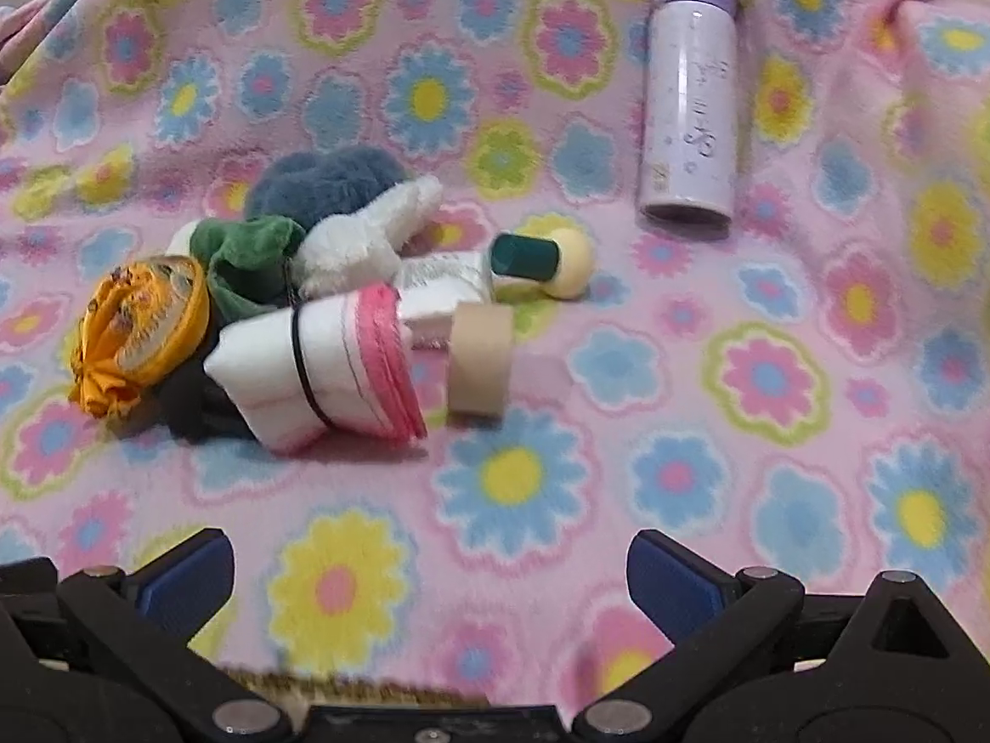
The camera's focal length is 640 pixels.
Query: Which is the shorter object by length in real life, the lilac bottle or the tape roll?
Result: the tape roll
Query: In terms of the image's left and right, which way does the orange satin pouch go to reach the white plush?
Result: right
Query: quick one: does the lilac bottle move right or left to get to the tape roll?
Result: left
